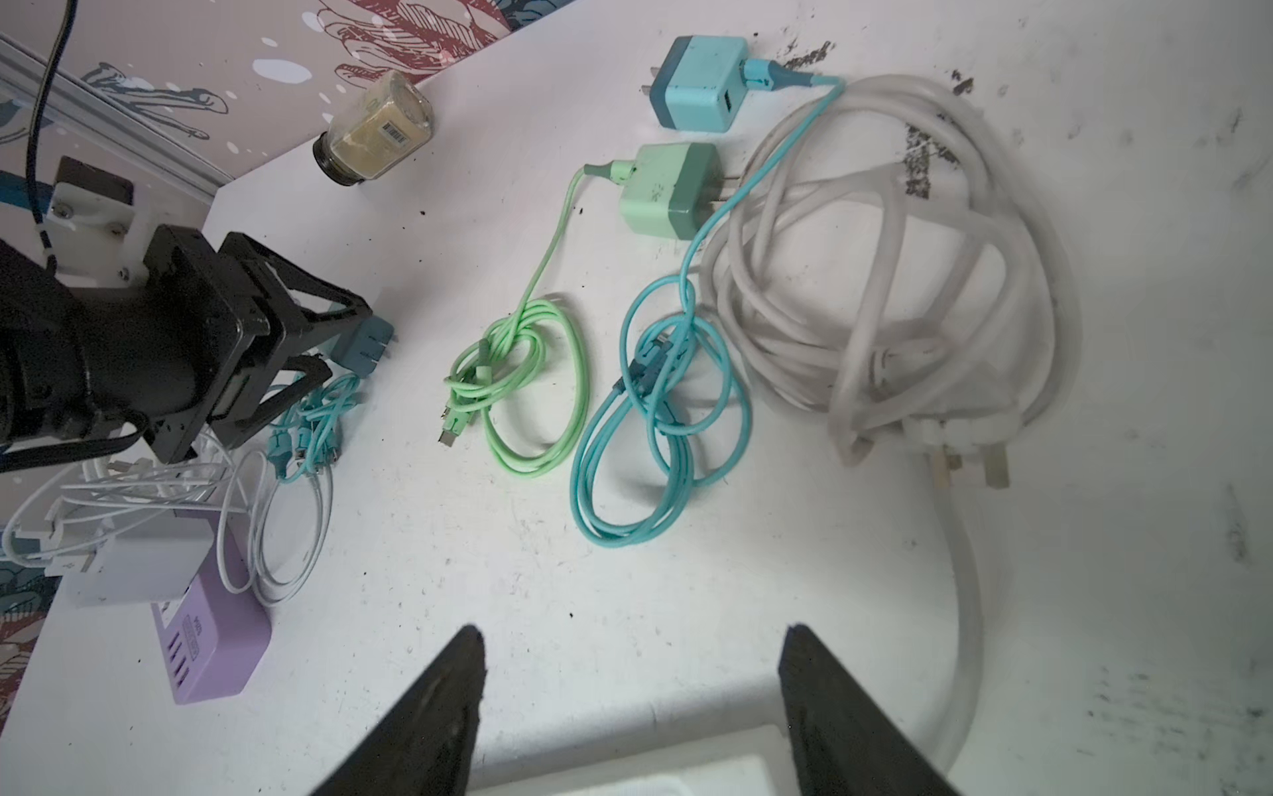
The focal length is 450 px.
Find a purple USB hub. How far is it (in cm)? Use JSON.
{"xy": [214, 625], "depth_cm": 28.7}
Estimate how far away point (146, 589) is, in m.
0.29
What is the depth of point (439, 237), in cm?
35.2
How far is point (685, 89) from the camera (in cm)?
24.3
